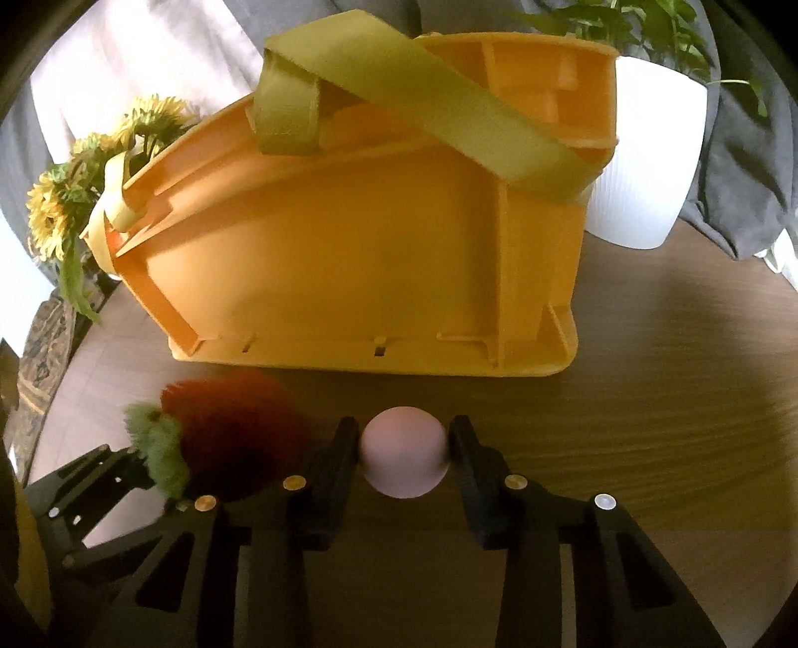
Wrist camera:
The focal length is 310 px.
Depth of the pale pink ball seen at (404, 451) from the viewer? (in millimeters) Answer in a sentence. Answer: The distance between the lens and the pale pink ball seen at (404, 451) is 97 millimeters.
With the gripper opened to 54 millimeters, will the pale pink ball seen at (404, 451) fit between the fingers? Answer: Yes
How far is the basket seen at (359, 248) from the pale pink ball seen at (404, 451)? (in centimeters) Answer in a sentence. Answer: The segment joining the basket seen at (359, 248) and the pale pink ball seen at (404, 451) has a length of 7.4 centimeters.
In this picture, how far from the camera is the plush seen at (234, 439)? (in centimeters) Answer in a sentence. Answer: The plush seen at (234, 439) lies at roughly 11.5 centimeters from the camera.
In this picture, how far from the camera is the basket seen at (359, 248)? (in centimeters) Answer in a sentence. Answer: The camera is separated from the basket seen at (359, 248) by 11.0 centimeters.
